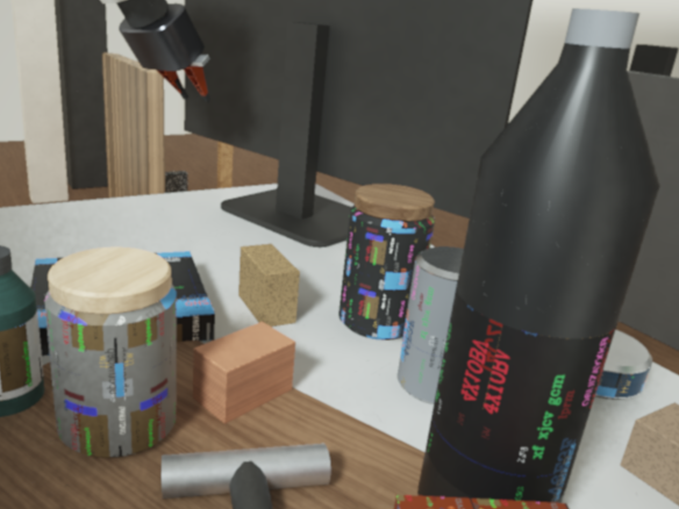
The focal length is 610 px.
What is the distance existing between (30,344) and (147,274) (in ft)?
0.408

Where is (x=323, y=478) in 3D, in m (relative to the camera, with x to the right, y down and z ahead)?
(-0.011, 0.149, 0.409)

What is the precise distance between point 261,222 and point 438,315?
1.454 feet

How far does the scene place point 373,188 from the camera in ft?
2.003

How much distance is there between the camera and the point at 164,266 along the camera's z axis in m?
0.416

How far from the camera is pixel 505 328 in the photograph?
0.332 m

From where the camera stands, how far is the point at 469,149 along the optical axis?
0.736 metres

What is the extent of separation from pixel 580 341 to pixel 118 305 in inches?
10.50

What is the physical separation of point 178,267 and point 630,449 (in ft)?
1.475

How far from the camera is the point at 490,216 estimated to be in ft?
1.072

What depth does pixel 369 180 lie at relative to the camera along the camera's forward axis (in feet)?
2.760

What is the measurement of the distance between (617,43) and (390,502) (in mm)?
305

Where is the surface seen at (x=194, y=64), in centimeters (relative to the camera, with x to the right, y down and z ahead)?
(-18.2, -24.0, 76.0)

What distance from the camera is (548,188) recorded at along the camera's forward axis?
30.1 centimetres

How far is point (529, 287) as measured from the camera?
1.047 ft

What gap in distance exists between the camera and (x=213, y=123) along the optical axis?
40.33 inches

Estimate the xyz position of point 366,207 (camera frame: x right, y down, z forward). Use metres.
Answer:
(0.025, -0.044, 0.576)
